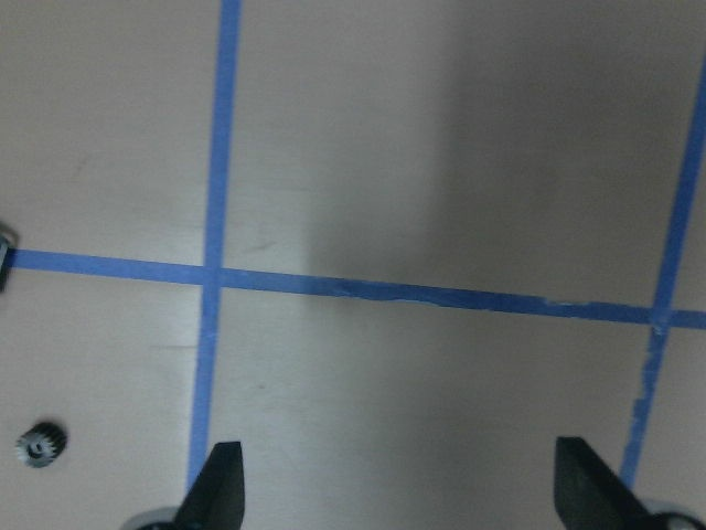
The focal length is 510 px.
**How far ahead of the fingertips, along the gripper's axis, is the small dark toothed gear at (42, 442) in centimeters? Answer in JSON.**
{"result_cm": 11.3}

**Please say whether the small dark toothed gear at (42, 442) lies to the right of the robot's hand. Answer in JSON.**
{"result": false}

